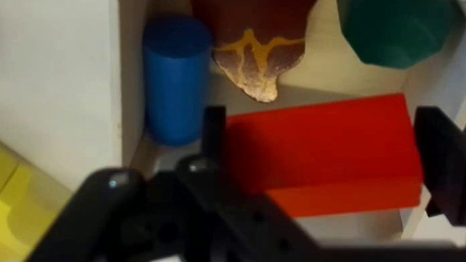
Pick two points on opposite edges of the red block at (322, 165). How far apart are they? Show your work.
Real size ≈ 3.5 cm
Edges: (314, 104), (329, 215)
Size in the image = √((329 - 314)² + (215 - 104)²) = 112 px
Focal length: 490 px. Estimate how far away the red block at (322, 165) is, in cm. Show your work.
Distance = focal length × real size / size in the image = 490 × 3.5 / 112 = 15.3 cm
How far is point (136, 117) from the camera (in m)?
0.21
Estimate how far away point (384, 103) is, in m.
0.16
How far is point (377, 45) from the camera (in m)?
0.18
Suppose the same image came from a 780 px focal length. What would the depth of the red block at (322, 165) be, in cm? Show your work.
Distance = focal length × real size / size in the image = 780 × 3.5 / 112 = 24.4 cm
